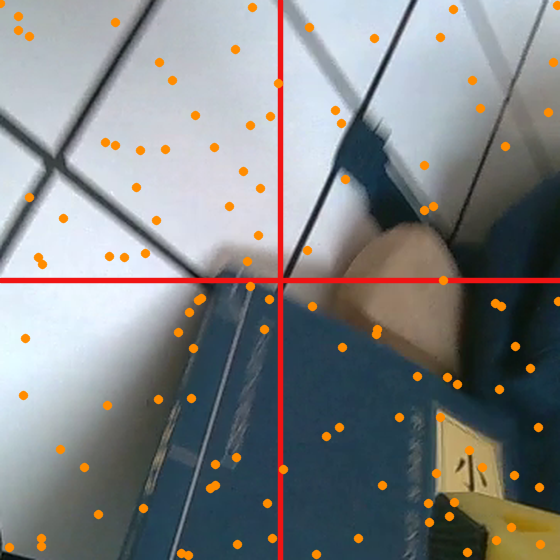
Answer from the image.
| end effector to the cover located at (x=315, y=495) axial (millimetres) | 64 |
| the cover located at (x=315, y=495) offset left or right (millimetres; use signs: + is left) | -31 |
